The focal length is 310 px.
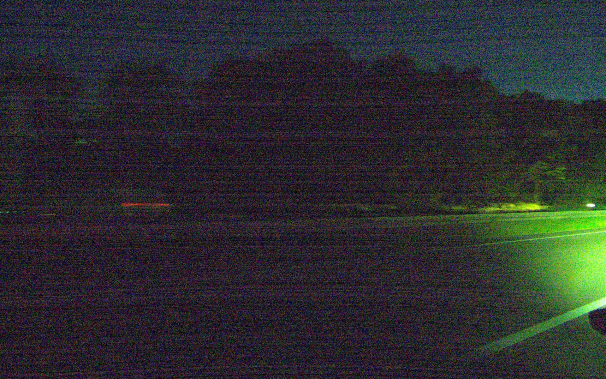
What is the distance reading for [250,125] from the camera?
3444 centimetres

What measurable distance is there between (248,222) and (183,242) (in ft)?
4.42

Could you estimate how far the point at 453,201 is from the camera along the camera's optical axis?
133ft

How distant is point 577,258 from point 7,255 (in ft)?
39.1

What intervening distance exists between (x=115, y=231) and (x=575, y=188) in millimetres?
71269

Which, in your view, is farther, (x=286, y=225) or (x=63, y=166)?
(x=63, y=166)

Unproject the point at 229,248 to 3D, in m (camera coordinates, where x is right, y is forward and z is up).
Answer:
(-1.63, 6.74, -1.17)

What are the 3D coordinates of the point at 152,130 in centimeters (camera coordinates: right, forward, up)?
(-2976, 6071, 1152)

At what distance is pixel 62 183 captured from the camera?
32.3 m

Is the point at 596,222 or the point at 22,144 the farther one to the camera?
the point at 22,144

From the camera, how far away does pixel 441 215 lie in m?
11.8

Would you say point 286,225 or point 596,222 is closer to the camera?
point 286,225

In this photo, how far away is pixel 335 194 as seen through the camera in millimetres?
35863

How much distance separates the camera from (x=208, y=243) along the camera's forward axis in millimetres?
6401

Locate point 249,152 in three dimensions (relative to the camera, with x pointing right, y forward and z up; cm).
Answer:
(-604, 3356, 406)

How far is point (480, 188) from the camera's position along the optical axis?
4522cm

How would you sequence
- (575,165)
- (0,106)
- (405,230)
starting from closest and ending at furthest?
1. (405,230)
2. (0,106)
3. (575,165)

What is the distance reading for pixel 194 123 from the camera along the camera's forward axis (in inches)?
2010

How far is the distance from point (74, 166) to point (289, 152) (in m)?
26.4

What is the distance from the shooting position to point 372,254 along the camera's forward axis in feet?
24.6

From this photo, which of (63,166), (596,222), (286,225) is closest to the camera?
(286,225)

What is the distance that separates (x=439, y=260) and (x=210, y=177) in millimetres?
31174

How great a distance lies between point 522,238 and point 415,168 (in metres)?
32.9
